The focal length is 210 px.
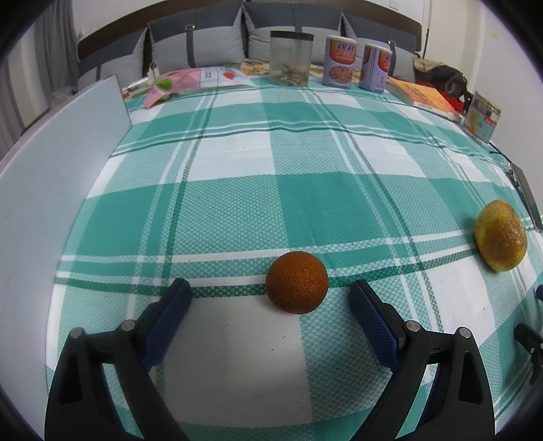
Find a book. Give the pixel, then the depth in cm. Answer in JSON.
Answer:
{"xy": [424, 97], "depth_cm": 35.0}

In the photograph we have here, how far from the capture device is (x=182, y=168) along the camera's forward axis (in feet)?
0.599

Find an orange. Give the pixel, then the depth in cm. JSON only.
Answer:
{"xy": [297, 282], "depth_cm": 9.3}

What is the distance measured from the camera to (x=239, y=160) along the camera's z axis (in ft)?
0.613

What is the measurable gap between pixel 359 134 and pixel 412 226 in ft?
0.456

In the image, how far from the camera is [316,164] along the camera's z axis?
7.18 inches

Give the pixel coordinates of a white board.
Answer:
[51,190]

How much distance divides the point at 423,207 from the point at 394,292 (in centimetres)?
9.7

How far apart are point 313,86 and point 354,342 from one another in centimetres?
43.3

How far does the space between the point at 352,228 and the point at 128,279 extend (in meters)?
0.158

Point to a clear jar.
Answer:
(291, 58)

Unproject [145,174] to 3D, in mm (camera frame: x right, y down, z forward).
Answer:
(-123, -51, 181)

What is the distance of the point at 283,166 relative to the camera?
180 mm

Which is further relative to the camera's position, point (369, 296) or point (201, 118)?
point (201, 118)

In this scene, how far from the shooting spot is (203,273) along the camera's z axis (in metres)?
0.120

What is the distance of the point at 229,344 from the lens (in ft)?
0.313

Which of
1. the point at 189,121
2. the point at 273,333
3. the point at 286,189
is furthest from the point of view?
the point at 189,121

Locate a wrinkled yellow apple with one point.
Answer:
(501, 236)

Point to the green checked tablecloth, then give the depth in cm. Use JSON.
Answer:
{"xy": [238, 190], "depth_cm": 16.2}

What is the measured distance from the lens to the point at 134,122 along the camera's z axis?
0.273 metres

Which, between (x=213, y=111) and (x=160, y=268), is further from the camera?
(x=213, y=111)

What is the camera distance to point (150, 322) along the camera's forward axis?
7.0cm

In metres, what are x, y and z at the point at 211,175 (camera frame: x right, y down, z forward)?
(-0.049, -0.043, 0.175)
